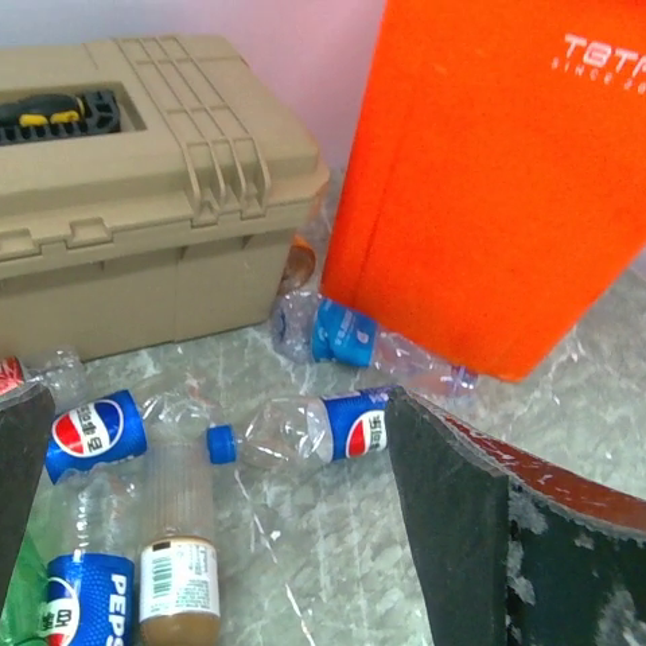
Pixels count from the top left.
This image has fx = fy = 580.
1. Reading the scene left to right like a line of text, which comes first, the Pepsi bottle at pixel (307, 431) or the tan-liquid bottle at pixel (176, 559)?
The tan-liquid bottle
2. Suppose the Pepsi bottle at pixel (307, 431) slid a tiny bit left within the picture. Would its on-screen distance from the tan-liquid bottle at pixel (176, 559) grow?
No
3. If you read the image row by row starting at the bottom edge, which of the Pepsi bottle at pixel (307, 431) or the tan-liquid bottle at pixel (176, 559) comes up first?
The tan-liquid bottle
